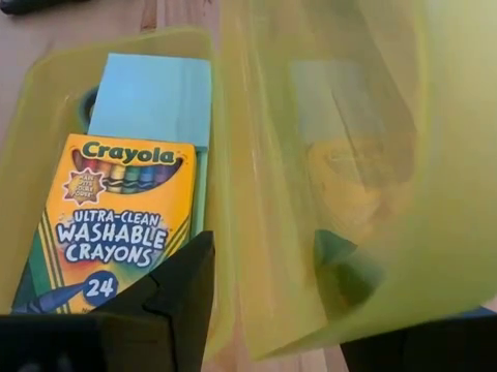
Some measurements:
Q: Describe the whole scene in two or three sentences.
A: A translucent yellow plastic container sits open on a wooden surface, with a box of Crayola washable crayons and a light blue square item inside. A matching yellow plastic lid is raised beside it, with a faint reflection of the contents visible on it. Dark gripper fingers reach in from the bottom of the view.
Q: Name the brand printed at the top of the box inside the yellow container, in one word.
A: Crayola
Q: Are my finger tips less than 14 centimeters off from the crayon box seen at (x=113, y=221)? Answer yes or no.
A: Yes.
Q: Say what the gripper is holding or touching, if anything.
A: A translucent yellow plastic lid
